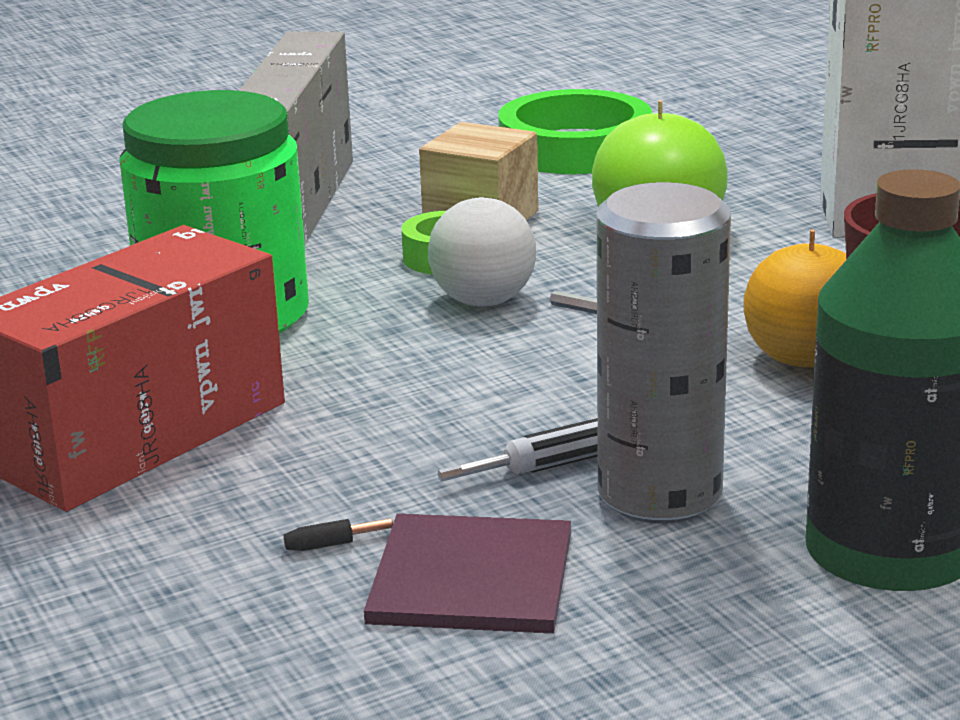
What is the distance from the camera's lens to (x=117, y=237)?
3.531 feet

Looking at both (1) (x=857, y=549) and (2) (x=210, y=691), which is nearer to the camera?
(2) (x=210, y=691)

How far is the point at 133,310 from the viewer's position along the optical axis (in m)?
0.79

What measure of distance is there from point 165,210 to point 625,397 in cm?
27.8

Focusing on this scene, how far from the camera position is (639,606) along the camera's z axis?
2.337ft

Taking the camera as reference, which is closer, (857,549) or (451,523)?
(857,549)

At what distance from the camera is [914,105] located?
100.5 centimetres

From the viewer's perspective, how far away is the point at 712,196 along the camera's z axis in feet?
2.41

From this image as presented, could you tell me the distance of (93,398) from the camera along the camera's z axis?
785 millimetres

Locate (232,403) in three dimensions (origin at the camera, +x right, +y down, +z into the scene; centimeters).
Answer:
(-11.4, 2.0, 85.0)

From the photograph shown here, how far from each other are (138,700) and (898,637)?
0.28m

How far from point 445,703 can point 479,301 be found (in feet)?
1.09

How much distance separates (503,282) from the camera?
3.098 ft

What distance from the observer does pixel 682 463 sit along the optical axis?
751 millimetres

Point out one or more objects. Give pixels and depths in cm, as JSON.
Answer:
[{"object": "plug", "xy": [329, 534], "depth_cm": 75.4}]

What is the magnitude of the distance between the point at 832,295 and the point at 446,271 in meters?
0.29

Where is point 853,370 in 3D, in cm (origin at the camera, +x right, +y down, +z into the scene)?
(13.9, 0.4, 68.6)

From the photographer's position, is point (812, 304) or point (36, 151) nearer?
point (812, 304)
